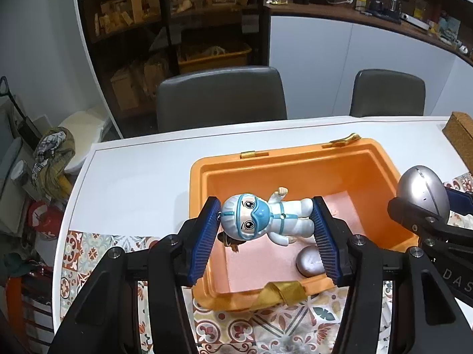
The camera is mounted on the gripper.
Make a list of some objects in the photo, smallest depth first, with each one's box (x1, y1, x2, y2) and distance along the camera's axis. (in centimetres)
- orange plastic bin: [190, 139, 417, 311]; 35.3 cm
- dark gray chair: [157, 66, 287, 132]; 56.3 cm
- dark gray chair: [349, 69, 426, 117]; 58.1 cm
- brown wicker basket: [178, 42, 252, 74]; 91.2 cm

